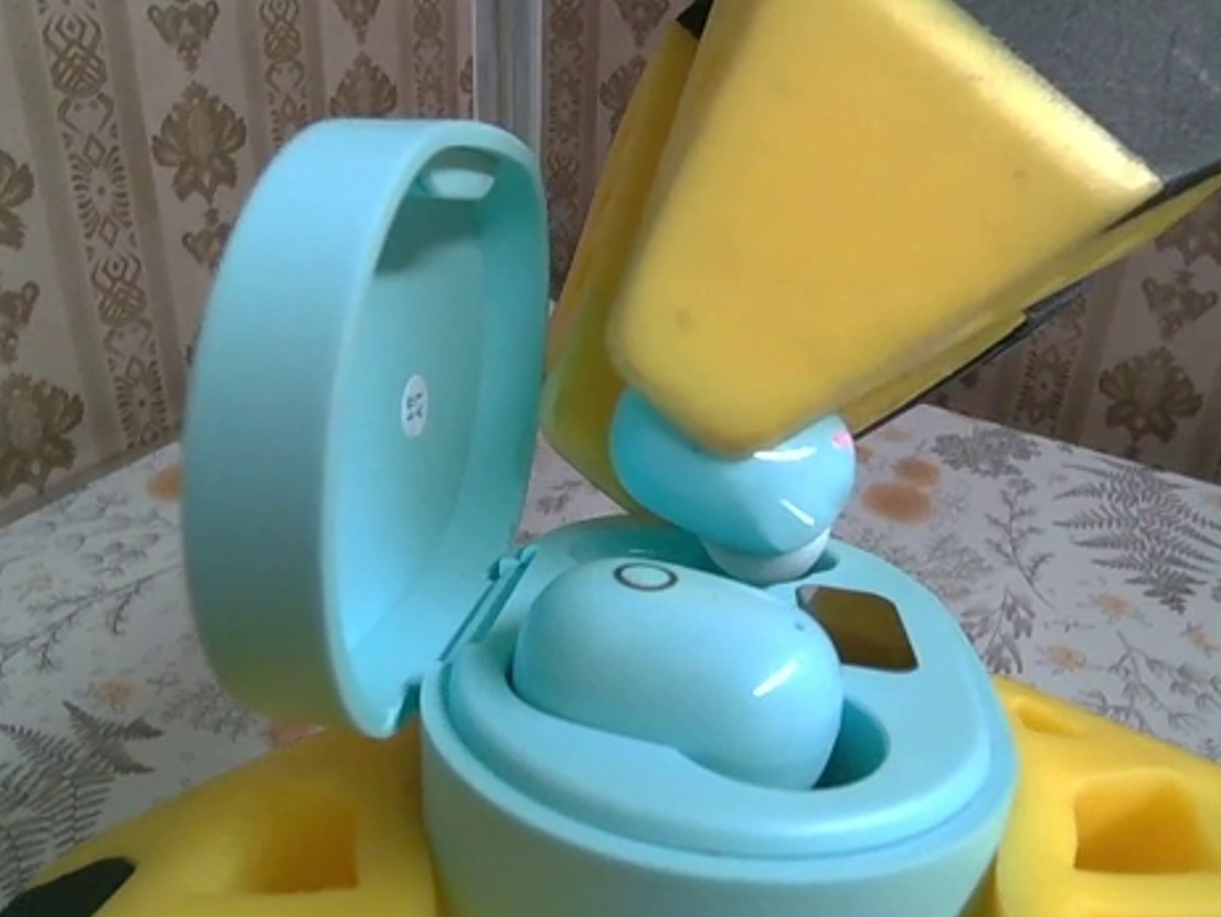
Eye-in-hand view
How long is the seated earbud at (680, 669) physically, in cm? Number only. 1.9
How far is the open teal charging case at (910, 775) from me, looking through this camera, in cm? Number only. 5.7
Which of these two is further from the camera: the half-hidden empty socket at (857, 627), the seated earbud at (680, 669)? half-hidden empty socket
